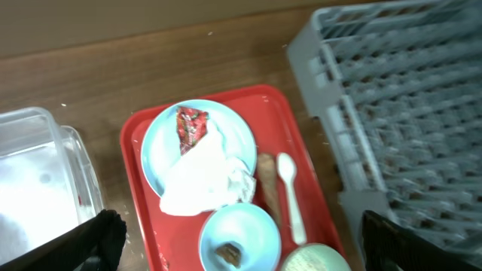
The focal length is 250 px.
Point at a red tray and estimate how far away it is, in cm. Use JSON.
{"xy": [260, 104], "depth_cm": 45.9}
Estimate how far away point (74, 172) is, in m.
0.31
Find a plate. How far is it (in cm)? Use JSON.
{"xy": [160, 149], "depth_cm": 39.3}
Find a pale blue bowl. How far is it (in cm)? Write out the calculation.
Location: (239, 225)
Edge pixels: (200, 237), (279, 237)
Apparent span = 279 - 200 = 79 px
True span ≈ 11.7 cm
Depth = focal length * true span / apparent span = 250 * 11.7 / 79 = 37.0 cm
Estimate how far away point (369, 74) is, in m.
0.51
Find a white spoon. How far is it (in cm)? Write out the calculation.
Location: (287, 166)
Edge pixels: (284, 153), (297, 244)
Apparent span = sqrt((297 - 284)^2 + (244 - 153)^2) = 92 px
True span ≈ 15.5 cm
Depth = focal length * true span / apparent span = 250 * 15.5 / 92 = 42.1 cm
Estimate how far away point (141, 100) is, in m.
0.42
